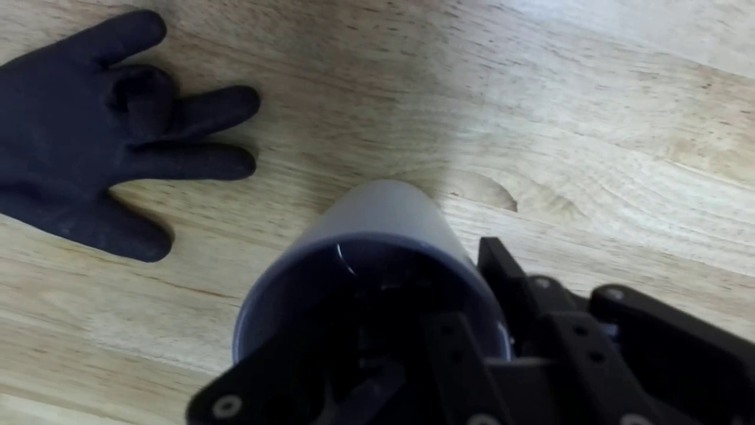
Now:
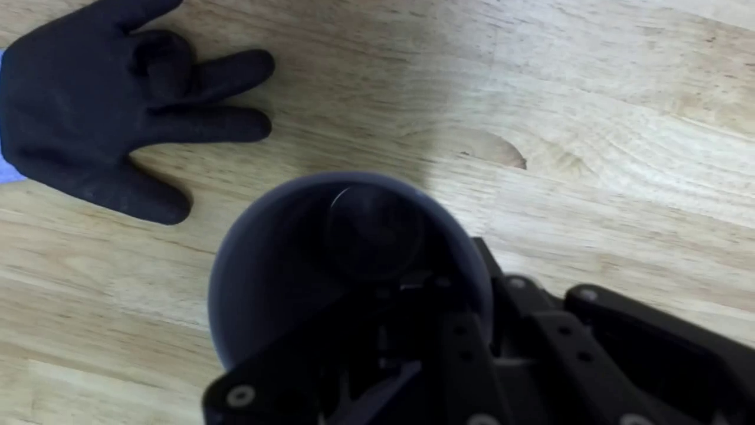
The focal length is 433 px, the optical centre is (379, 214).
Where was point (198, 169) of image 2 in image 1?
[180, 205]
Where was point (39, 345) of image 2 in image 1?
[12, 379]
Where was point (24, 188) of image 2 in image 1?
[1, 220]
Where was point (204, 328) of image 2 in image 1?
[184, 365]
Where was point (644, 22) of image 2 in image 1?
[639, 66]
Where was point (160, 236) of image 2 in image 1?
[139, 271]
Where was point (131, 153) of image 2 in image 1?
[111, 188]
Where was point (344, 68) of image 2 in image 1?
[332, 106]
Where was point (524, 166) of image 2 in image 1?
[514, 209]
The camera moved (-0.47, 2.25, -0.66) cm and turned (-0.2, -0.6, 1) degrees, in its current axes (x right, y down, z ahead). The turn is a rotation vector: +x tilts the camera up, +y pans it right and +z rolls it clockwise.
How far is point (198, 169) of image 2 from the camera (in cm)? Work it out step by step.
In image 1: (180, 205)
Lens distortion: small
Corrected for the turn = (180, 205) rotated by (0.2, 0.6, -1) degrees = (185, 207)
Parallax in y = 207 - 169 = 38 px
Pixels from centre = 207 - 214 = -7 px
Depth = (focal length · move down - pixels from centre · move ahead) / parallax = (433 · 2.25 - (-7) · (-0.66)) / 38 = (974.25 - 4.62) / 38 = 969.63 / 38 = 25.5 cm
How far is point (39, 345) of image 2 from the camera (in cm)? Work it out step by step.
In image 1: (12, 379)
Lens distortion: small
Corrected for the turn = (12, 379) rotated by (0.2, 0.6, -1) degrees = (23, 382)
Parallax in y = 382 - 345 = 37 px
Pixels from centre = 382 - 214 = 168 px
Depth = (focal length · move down - pixels from centre · move ahead) / parallax = (433 · 2.25 - 168 · (-0.66)) / 37 = (974.25 - (-110.88)) / 37 = 1085.13 / 37 = 29.3 cm
